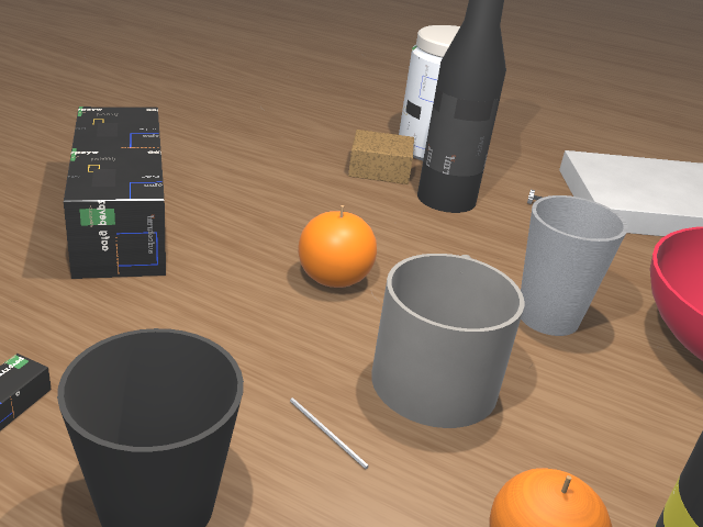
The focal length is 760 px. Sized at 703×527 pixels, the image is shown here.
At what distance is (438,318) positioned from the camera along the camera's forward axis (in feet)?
1.825

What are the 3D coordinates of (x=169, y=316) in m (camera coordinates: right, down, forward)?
(-0.136, 0.040, 0.563)

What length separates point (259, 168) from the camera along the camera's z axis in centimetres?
79.3

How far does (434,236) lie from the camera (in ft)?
2.333

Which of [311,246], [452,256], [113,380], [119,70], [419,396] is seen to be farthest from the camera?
[119,70]

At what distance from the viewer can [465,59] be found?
26.82 inches

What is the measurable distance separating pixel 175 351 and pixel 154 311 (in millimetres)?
164

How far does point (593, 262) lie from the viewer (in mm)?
556

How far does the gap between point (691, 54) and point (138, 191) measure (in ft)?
3.694

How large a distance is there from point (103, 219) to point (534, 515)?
370mm

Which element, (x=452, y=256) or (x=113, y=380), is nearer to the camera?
(x=113, y=380)

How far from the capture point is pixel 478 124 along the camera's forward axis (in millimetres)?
708

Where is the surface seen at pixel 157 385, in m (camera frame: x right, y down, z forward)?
(-0.108, 0.068, 0.420)

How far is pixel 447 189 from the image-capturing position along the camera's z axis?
742mm

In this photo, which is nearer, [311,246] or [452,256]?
[452,256]

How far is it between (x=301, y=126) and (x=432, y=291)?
0.417 m

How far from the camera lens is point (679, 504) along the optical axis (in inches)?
12.44
